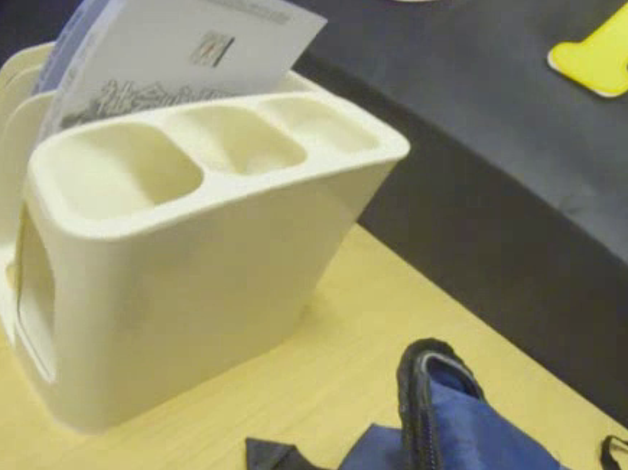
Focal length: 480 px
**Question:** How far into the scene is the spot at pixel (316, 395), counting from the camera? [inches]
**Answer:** It's 13.0 inches away.

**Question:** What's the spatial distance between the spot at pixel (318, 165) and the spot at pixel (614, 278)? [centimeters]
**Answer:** 40.9 centimeters or so.

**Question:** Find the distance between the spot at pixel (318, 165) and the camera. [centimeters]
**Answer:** 26.6 centimeters from the camera.

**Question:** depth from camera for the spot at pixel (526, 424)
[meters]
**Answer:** About 0.390 meters from the camera.

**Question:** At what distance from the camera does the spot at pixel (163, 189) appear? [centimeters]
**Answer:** That's 25.3 centimeters.

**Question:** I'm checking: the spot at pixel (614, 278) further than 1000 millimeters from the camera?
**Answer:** no

